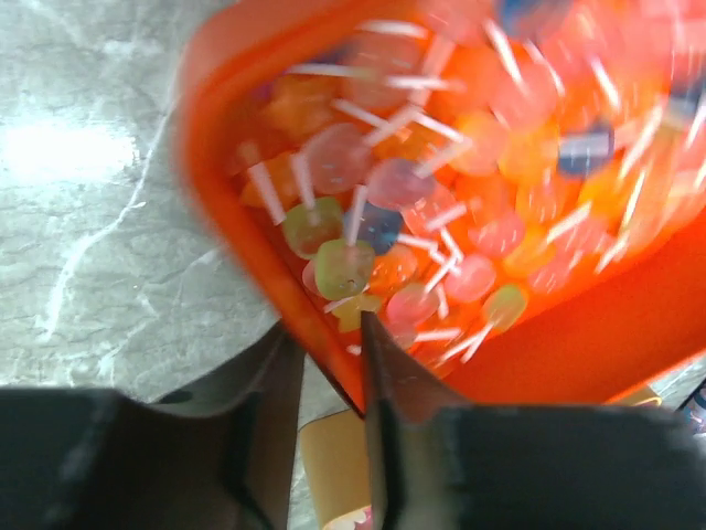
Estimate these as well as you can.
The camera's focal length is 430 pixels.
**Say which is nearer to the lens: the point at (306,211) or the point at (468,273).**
That's the point at (306,211).

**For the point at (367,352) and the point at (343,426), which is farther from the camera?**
I think the point at (343,426).

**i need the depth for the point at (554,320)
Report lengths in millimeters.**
I'd say 187 millimeters.

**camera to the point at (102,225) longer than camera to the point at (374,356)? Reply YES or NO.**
YES

